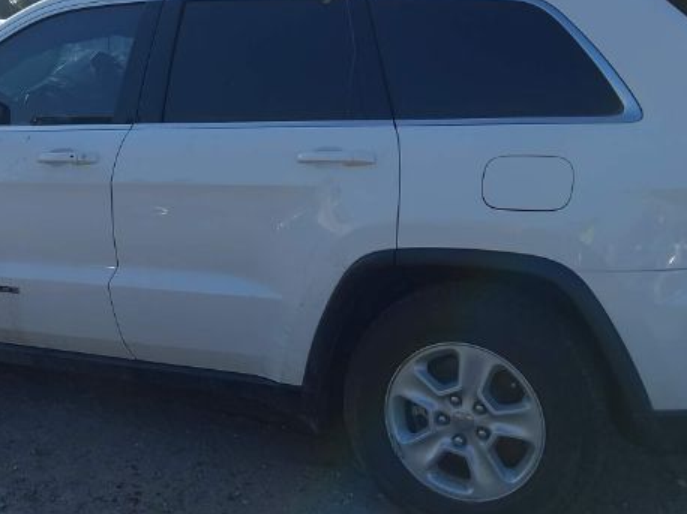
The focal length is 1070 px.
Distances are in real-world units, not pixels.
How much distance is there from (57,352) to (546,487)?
2095mm

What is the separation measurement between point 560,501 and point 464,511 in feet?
1.08

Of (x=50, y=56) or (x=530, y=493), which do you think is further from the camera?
(x=50, y=56)

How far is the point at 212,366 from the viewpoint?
4.12m

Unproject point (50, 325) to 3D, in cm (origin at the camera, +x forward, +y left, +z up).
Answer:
(439, 122, -29)

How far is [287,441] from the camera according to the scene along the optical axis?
4677 mm

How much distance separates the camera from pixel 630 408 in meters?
3.51

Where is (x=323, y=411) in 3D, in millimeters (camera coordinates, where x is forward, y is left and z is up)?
(3980, 77, -569)

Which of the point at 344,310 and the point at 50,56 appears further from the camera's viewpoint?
the point at 50,56

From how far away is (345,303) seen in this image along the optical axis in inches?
148

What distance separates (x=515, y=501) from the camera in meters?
3.68

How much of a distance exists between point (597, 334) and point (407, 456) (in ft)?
2.69

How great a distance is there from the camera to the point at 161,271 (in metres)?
4.07

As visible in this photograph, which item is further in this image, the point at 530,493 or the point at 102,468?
the point at 102,468

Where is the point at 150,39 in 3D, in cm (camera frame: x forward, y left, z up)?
(423, 78, 88)

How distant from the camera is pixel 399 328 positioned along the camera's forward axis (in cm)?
374

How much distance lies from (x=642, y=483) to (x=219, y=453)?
1707mm

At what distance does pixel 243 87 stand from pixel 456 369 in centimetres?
131

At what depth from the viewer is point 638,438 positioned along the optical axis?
3.58 metres

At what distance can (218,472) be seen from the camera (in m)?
4.36

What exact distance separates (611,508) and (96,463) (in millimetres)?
2052
